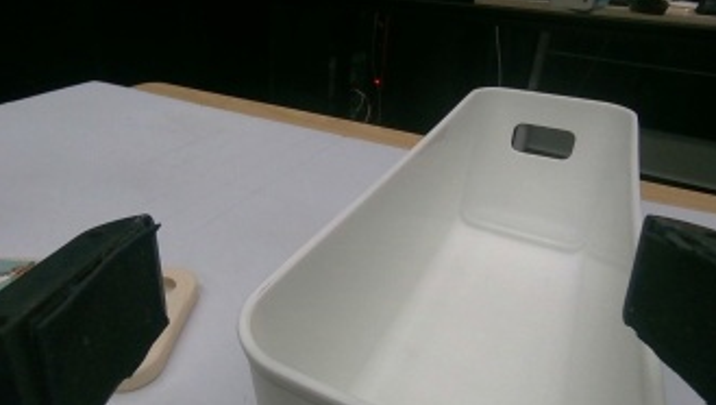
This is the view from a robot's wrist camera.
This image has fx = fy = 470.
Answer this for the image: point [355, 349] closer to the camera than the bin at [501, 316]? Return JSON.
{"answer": true}
